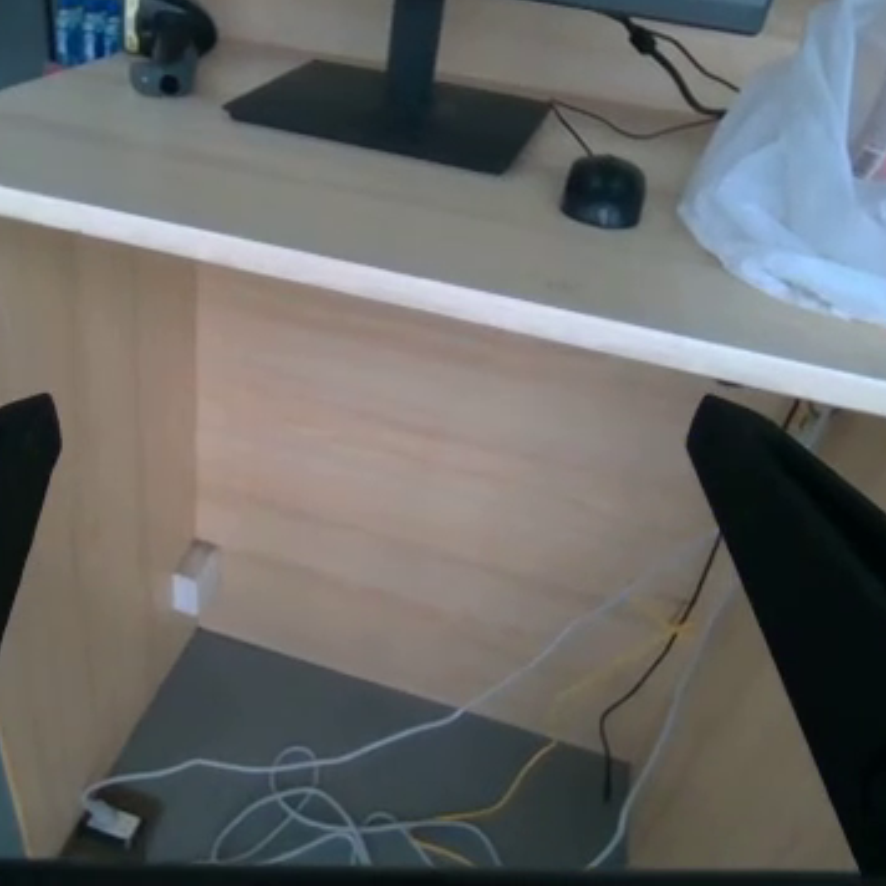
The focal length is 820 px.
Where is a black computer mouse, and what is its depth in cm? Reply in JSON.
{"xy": [606, 187], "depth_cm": 53.4}
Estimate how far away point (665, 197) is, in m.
0.593
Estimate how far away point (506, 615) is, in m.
1.232
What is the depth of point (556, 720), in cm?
131.5
